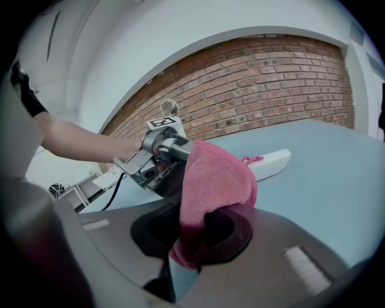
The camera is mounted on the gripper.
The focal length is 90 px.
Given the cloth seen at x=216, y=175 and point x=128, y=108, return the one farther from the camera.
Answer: point x=128, y=108
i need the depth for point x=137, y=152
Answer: roughly 165 mm
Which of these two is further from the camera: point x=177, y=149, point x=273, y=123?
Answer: point x=273, y=123
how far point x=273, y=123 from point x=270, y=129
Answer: roughly 121 mm
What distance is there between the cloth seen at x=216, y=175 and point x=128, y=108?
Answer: roughly 1219 mm
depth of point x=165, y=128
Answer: roughly 173 mm
